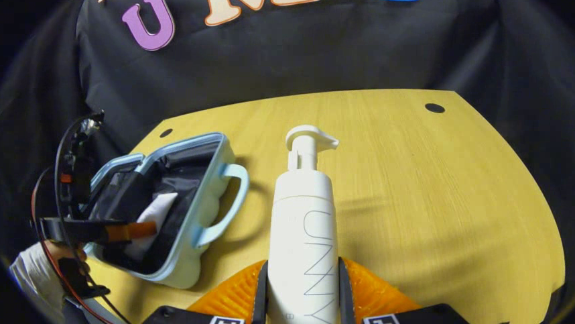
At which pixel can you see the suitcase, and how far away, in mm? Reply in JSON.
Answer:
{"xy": [189, 255], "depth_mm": 249}

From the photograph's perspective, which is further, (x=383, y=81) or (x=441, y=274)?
(x=383, y=81)

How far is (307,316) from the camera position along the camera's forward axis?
0.09 m

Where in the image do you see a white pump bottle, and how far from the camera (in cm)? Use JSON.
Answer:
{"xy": [303, 229], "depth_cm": 12.4}

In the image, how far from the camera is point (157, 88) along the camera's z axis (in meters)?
0.73

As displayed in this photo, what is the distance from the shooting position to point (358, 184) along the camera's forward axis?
0.35 metres

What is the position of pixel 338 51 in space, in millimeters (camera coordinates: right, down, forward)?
(151, -399, 583)

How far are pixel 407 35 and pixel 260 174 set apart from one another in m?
0.65

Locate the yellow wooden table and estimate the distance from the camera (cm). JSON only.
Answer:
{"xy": [444, 208], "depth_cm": 26.3}

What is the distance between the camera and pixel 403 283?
0.655 ft

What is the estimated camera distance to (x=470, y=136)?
1.199 ft

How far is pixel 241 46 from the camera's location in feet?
1.99

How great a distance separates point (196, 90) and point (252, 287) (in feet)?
2.69

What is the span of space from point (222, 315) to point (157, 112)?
100.0 centimetres

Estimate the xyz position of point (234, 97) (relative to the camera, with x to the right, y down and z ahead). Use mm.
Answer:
(-196, -270, 749)

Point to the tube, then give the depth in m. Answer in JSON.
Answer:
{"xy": [156, 212], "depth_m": 0.363}

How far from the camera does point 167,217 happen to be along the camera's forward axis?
0.38 m

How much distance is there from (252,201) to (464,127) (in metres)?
0.53

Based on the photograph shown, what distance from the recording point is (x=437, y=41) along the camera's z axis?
0.47 metres

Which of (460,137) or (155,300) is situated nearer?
(155,300)

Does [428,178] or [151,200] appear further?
[151,200]
